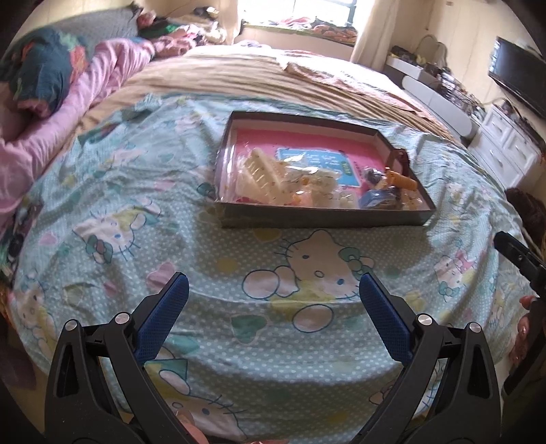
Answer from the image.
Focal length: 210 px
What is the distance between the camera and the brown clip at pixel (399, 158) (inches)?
about 11.0 inches
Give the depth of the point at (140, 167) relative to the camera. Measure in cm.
about 27.2 centimetres
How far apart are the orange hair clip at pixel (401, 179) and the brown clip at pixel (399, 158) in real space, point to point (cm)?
about 5.4 centimetres
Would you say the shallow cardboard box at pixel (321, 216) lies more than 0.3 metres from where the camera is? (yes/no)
no
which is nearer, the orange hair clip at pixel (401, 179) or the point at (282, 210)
the point at (282, 210)
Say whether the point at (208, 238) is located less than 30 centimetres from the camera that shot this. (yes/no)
yes
